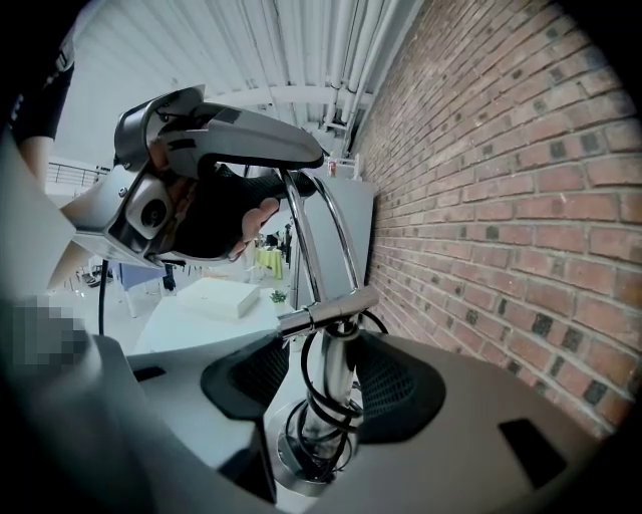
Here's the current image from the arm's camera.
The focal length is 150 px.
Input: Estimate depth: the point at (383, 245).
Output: That's 97.5 centimetres.
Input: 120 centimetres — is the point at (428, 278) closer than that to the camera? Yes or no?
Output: yes
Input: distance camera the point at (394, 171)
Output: Looks like 83.1 centimetres.
